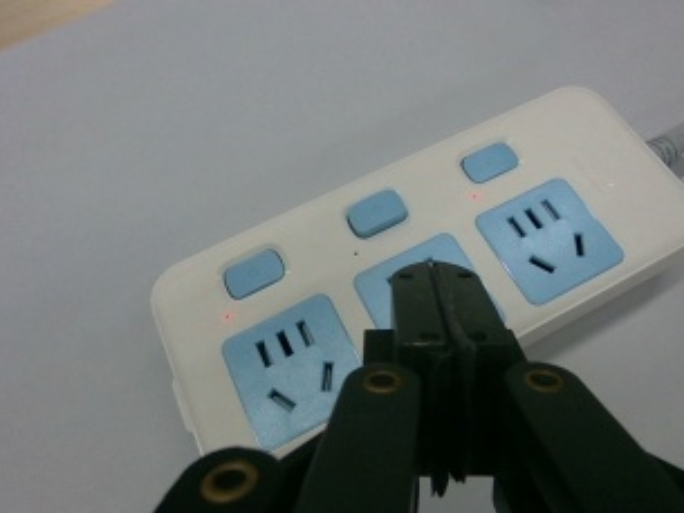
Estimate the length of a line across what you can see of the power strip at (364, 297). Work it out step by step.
Physical size ≈ 16.5 cm
Opposite edges: (175, 383), (660, 163)
Size in pixels = √((660 − 175)² + (383 − 163)²) = 533 px
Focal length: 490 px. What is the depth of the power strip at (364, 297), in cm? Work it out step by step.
Depth = focal length × physical size ÷ size in pixels = 490 × 16.5 ÷ 533 = 15.2 cm
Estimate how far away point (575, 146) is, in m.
0.16
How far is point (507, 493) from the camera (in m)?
0.07
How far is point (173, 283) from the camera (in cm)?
14.9
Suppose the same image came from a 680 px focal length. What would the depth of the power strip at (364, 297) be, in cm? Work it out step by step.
Depth = focal length × physical size ÷ size in pixels = 680 × 16.5 ÷ 533 = 21.1 cm
